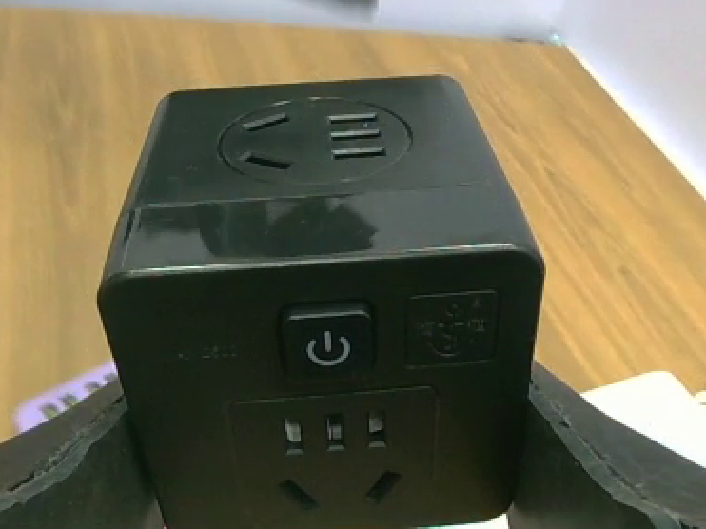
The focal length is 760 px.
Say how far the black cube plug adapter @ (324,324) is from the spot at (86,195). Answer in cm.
approx. 43.0 cm
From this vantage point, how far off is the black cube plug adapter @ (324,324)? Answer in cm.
approx. 10.0 cm
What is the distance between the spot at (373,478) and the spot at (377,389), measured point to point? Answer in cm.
approx. 2.1 cm
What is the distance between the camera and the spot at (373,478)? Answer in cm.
approx. 12.1 cm
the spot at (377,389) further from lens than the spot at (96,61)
no
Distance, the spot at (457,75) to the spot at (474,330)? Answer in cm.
approx. 66.7 cm
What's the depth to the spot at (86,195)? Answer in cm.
approx. 49.2 cm
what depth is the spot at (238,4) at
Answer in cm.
approx. 77.6 cm
